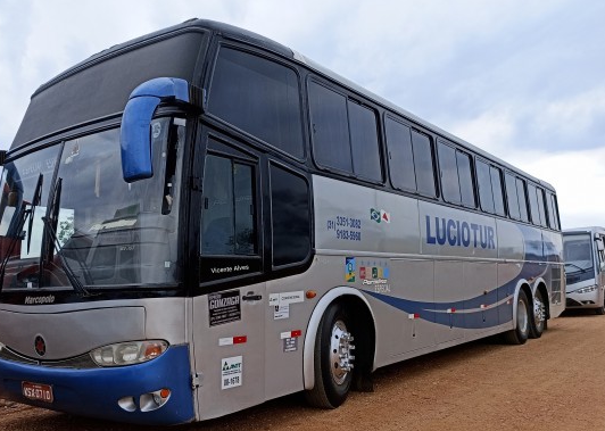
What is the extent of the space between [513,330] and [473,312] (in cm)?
257

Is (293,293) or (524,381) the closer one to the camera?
(293,293)

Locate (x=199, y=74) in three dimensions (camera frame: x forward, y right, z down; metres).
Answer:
(5.15, -0.88, -1.21)

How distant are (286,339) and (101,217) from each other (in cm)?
210

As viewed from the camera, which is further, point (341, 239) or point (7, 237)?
point (341, 239)

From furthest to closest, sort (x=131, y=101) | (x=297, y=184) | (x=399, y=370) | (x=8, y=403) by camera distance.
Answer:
(x=399, y=370) → (x=8, y=403) → (x=297, y=184) → (x=131, y=101)

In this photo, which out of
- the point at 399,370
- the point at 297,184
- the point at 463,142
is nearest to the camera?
the point at 297,184

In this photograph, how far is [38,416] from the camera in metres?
6.44

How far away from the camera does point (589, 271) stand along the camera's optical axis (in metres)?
19.9

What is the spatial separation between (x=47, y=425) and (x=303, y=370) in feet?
8.65

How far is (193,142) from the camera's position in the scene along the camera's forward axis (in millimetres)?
4878

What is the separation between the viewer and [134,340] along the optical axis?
445 centimetres

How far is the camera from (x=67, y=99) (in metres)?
5.79

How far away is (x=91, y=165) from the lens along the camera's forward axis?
5.07 m

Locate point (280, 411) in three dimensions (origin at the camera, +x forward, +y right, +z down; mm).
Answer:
(6494, -239, 2103)

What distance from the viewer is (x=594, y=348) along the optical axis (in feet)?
37.2

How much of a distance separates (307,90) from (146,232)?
2878mm

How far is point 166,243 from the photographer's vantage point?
463cm

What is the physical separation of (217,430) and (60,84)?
380cm

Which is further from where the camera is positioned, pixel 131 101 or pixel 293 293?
pixel 293 293

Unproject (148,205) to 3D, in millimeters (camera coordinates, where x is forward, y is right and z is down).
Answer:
(4722, -1211, -81)

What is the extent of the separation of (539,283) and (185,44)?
11.6 meters

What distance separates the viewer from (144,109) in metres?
4.23
